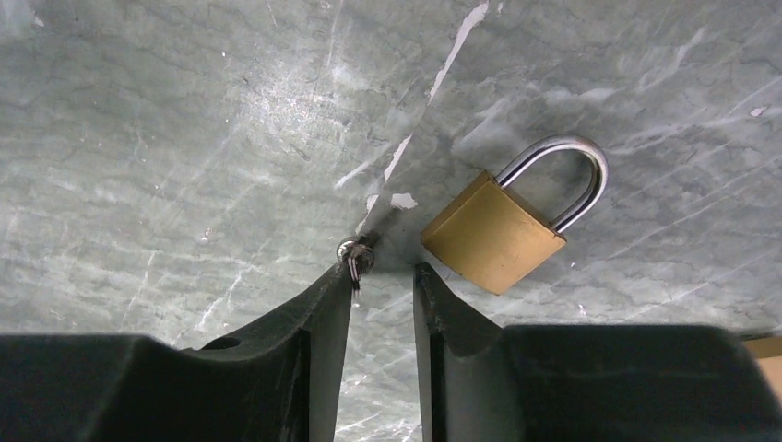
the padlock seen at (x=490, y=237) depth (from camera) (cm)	13
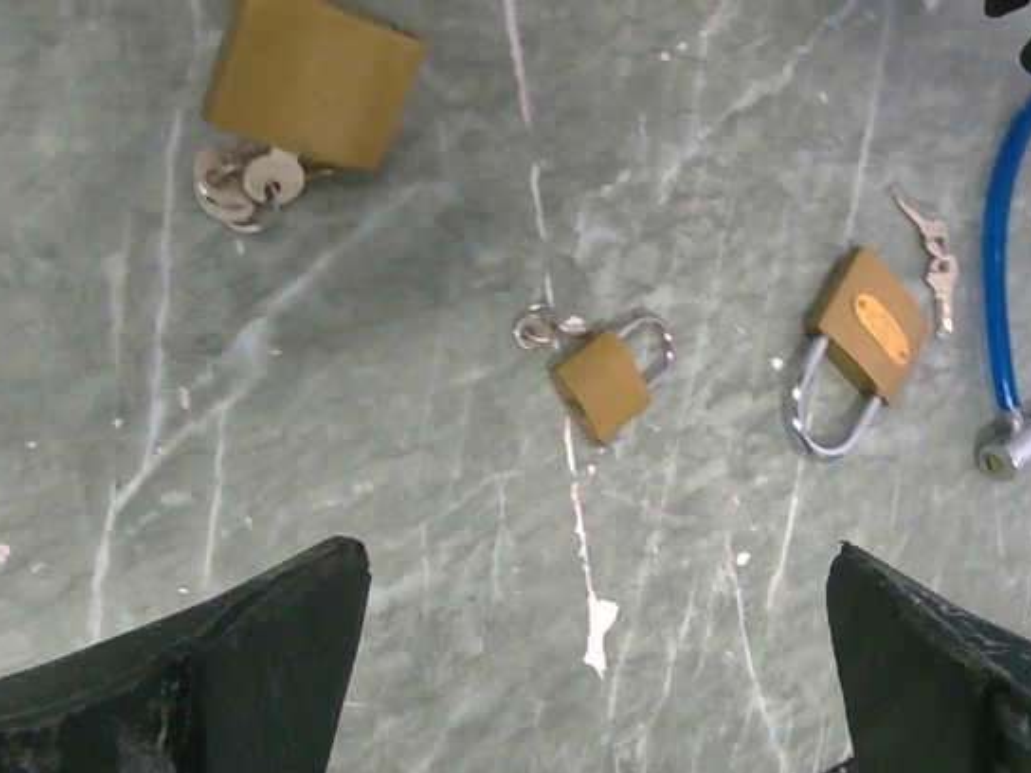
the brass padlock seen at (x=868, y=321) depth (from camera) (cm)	40
